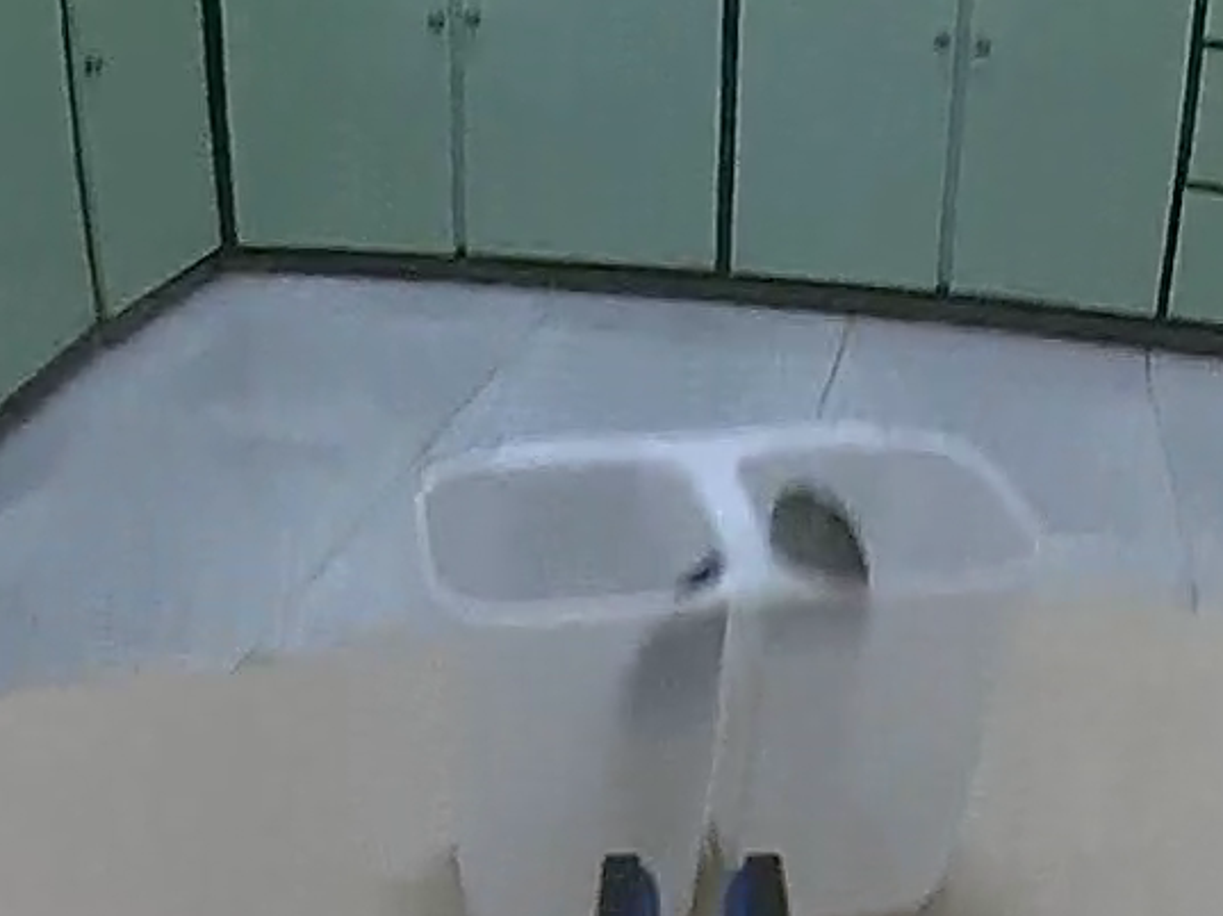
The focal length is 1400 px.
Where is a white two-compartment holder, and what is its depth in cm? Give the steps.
Location: (611, 757)
Edge pixels: (459, 707), (1007, 647)
Apparent size = √((1007 − 459)² + (707 − 647)²) = 551 px
Actual size ≈ 13.4 cm
Depth = focal length × actual size / apparent size = 1400 × 13.4 / 551 = 34.0 cm
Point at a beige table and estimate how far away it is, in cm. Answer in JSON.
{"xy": [135, 894], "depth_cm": 38.9}
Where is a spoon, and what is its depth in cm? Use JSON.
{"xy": [814, 529], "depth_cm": 32.2}
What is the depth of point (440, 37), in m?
2.23
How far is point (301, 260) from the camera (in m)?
2.50
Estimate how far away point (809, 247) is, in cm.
228.3
